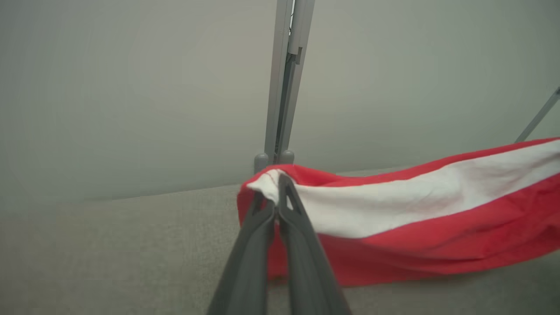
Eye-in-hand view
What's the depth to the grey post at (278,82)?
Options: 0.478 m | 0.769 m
0.478 m
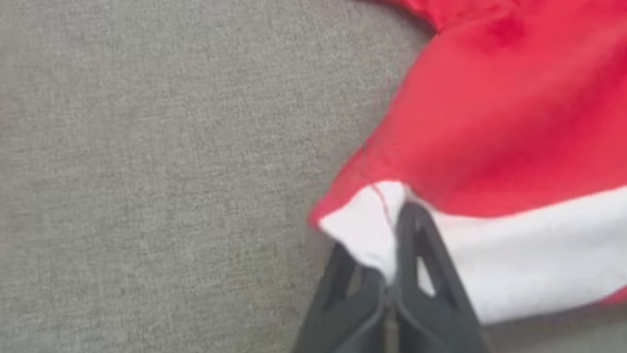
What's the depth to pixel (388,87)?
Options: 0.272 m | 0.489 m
0.272 m
